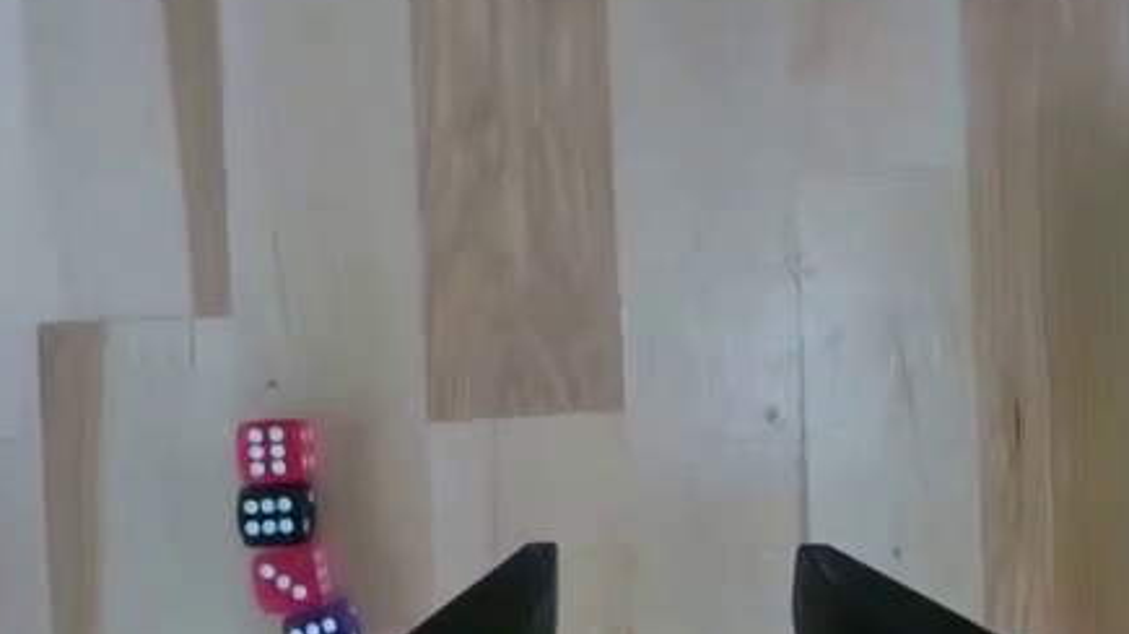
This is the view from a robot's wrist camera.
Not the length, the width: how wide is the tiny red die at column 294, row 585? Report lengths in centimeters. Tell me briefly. Approximately 1.7 cm.
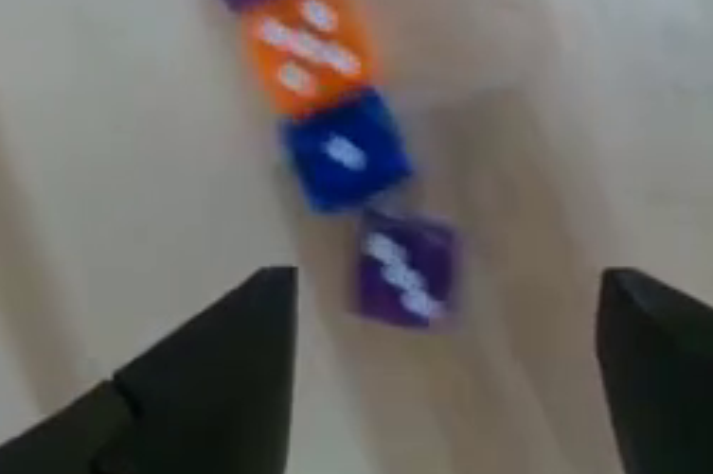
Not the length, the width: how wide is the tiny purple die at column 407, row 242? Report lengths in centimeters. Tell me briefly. Approximately 1.2 cm.
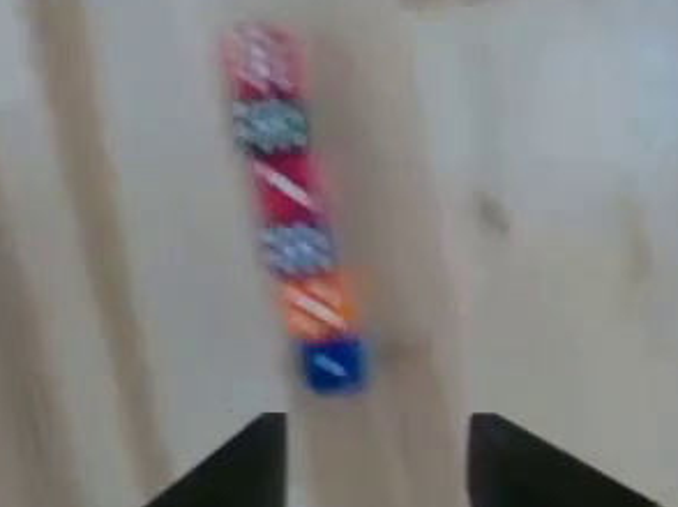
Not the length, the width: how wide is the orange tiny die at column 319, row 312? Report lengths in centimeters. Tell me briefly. Approximately 1.5 cm.
